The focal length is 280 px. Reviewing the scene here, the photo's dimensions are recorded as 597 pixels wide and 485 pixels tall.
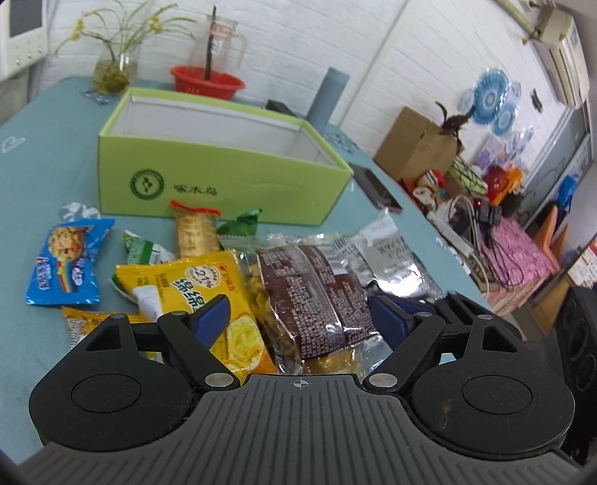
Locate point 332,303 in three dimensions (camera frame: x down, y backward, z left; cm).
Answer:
(4.7, -18.2, -1.9)

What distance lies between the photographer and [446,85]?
0.89m

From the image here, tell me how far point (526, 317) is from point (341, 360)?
2673 millimetres

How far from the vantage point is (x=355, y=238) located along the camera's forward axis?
0.844 ft

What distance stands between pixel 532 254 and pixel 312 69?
67.46 inches

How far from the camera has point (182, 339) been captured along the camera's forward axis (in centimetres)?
7.6

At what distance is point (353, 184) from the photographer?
545mm

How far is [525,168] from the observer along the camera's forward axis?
1545 millimetres

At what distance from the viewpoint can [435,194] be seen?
88.7cm

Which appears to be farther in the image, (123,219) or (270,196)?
(270,196)

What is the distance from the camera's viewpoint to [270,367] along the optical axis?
0.473 ft

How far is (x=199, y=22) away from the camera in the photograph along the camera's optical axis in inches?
20.20

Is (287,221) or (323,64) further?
(323,64)

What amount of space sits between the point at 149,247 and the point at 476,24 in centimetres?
125.9

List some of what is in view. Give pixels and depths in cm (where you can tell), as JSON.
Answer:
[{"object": "crinkled silver pouch", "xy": [396, 257], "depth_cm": 24.3}, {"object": "blue biscuit packet", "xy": [67, 265], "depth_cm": 15.6}, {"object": "teal tablecloth", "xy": [37, 157]}, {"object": "yellow packet", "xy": [194, 295], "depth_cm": 16.3}, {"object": "green box", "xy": [224, 183], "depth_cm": 27.3}, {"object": "brown-printed clear bag", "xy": [313, 299]}]

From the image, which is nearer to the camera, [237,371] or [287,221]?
[237,371]

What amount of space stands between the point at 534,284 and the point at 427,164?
115.0 centimetres

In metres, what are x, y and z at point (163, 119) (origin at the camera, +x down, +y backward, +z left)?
(-0.160, -0.332, 0.198)
